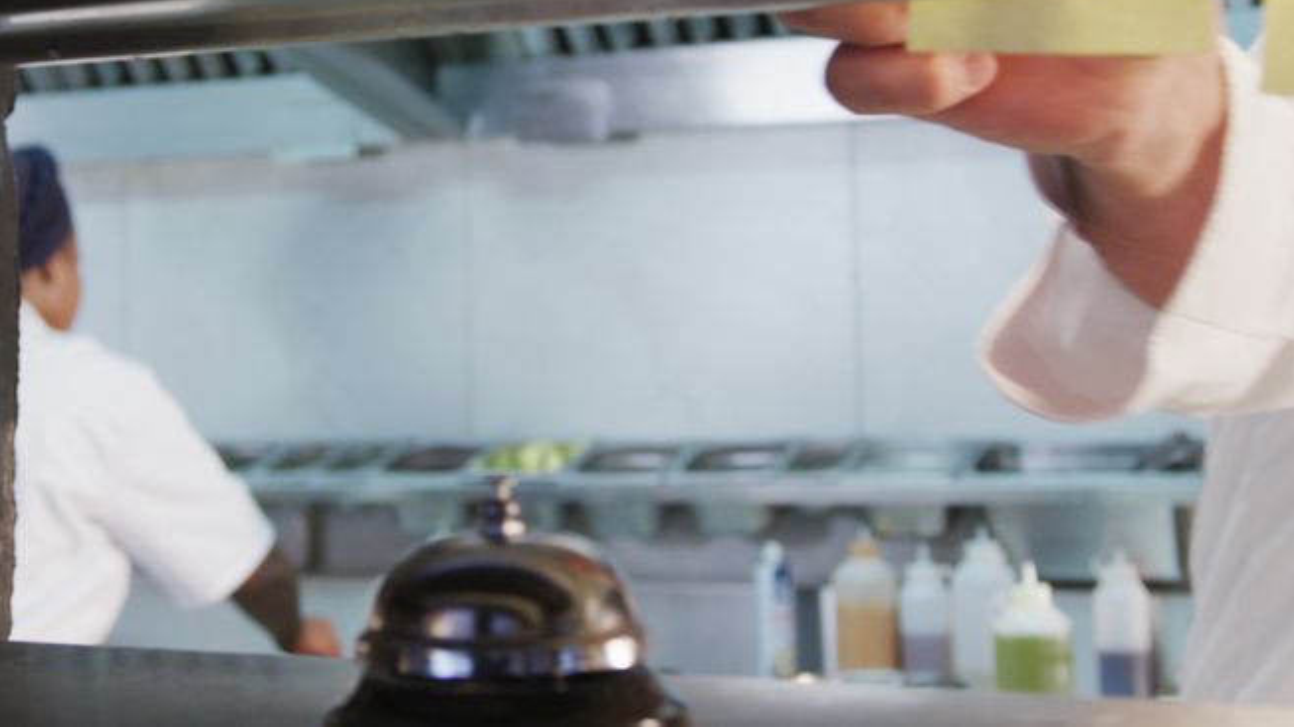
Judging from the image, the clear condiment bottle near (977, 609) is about 0.7 feet long.
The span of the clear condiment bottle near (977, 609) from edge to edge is 0.2 feet.
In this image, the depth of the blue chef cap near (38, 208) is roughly 12.0 feet.
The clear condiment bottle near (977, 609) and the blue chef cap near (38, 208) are 4.6 feet apart.
